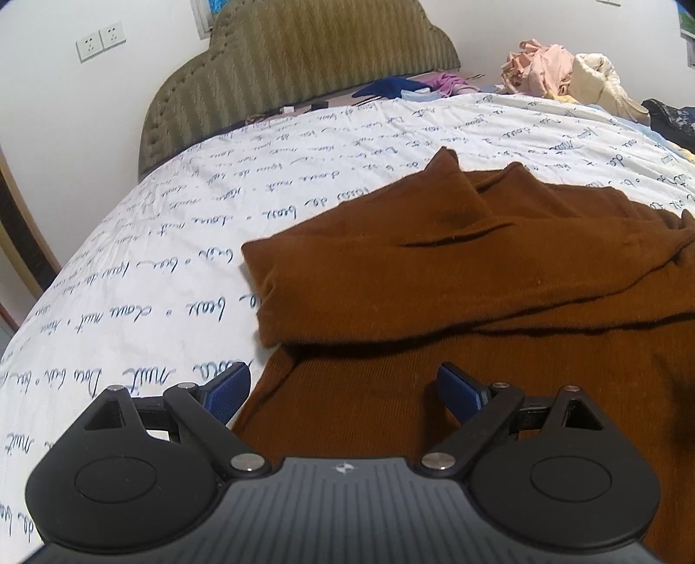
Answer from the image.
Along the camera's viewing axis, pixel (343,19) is 1121mm out.
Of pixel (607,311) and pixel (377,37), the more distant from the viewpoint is pixel (377,37).
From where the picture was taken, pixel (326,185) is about 368mm away.
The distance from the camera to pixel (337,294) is 201mm.
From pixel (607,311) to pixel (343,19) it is 1593mm.
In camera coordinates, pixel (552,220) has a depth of 233mm.
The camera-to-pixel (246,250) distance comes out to 259mm.
